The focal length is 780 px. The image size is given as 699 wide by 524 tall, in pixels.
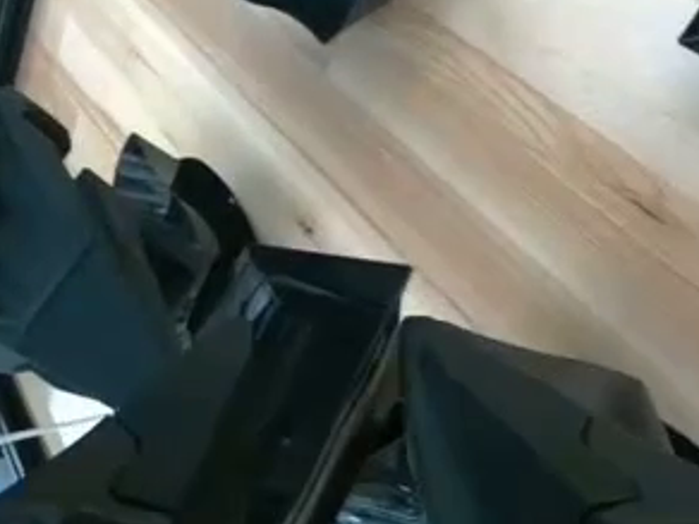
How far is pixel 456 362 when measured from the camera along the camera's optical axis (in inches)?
3.63

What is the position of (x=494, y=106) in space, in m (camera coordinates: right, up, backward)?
(0.047, 0.052, -0.263)

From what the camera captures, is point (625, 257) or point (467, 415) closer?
point (467, 415)

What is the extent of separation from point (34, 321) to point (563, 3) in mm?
181

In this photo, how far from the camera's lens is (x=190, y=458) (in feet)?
0.217

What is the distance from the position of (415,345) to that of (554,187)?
0.162 m

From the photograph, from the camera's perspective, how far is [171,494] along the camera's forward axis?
6.0cm

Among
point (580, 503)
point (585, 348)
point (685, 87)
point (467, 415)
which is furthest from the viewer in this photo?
point (585, 348)

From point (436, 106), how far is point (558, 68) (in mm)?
48

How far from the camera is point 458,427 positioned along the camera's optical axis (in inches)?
3.41

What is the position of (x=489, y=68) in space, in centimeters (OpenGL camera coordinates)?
(4.6, 6.5, -26.3)

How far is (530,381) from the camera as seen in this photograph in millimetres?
88

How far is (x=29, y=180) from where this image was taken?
0.535 ft

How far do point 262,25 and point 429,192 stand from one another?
123 millimetres

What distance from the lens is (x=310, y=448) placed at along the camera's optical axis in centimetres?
12.2

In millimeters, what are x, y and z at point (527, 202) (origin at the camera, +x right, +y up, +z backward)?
(56, 20, -257)

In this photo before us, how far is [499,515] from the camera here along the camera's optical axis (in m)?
0.078

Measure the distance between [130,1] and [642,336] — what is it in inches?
13.13

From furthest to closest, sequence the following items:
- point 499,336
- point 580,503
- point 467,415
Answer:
point 499,336, point 467,415, point 580,503

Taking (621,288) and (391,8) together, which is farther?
(391,8)

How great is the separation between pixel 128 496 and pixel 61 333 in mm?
114

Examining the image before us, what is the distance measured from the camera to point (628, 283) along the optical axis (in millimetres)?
235

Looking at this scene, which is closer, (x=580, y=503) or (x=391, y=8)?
(x=580, y=503)
